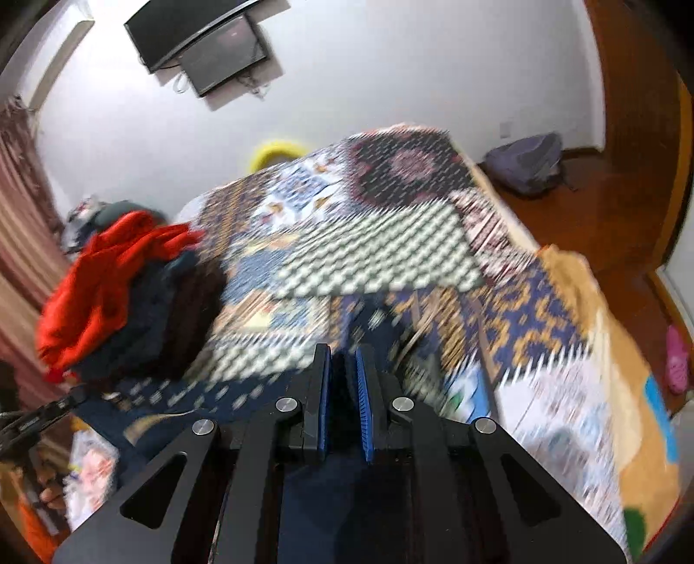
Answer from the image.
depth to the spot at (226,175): 123.7 cm
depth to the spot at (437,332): 25.8 cm
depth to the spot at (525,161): 88.7 cm
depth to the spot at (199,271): 36.4 cm
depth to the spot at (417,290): 30.7 cm
